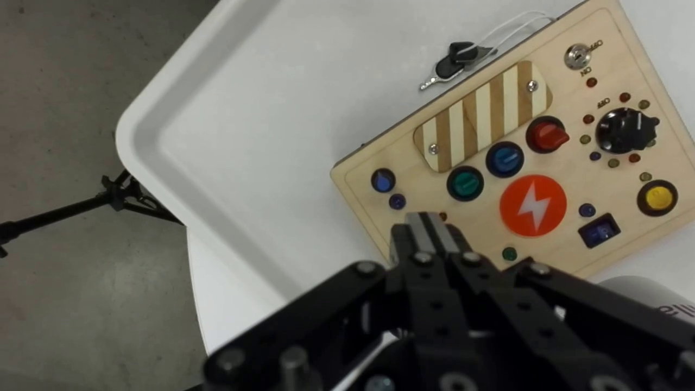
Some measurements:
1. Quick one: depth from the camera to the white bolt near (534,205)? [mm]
Roughly 247 mm.
